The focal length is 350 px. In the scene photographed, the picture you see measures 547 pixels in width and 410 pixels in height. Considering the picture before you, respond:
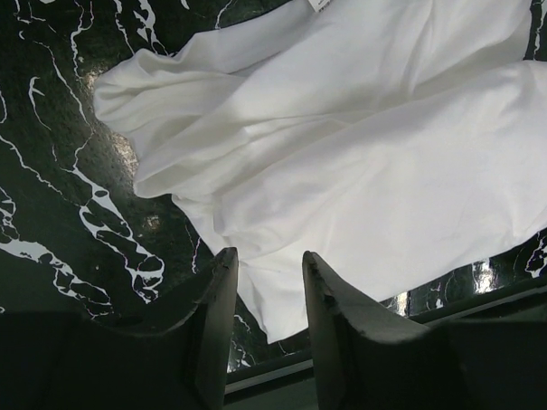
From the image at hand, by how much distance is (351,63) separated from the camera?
0.644ft

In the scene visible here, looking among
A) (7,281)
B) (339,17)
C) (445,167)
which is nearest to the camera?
(339,17)

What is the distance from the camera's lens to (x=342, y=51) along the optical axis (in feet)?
0.626

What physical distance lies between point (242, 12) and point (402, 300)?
26.9 cm

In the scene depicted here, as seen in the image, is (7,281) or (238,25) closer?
(238,25)

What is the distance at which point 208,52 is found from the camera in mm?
192

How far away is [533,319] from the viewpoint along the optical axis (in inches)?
15.13

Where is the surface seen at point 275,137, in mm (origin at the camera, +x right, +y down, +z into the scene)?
(1, -38, 201)

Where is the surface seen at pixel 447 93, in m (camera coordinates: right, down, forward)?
(0.095, -0.060, 0.191)

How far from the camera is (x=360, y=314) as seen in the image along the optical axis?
0.081 meters

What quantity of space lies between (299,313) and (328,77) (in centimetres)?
17.4

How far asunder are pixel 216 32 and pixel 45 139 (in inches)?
4.46

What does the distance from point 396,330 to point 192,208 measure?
16.8 centimetres

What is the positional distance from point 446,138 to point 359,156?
5.2 cm

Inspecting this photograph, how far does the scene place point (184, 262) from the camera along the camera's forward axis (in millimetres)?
255

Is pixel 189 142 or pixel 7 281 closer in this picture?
pixel 189 142

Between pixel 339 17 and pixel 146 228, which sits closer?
pixel 339 17

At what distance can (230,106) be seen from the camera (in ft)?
0.606

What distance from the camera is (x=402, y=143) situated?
187mm

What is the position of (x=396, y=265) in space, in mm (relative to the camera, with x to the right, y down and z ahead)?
(87, 43, 246)

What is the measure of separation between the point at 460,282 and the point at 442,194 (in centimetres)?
15.3

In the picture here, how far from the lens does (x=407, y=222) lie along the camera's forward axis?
0.736 feet

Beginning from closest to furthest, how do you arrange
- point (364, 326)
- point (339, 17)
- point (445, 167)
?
1. point (364, 326)
2. point (339, 17)
3. point (445, 167)
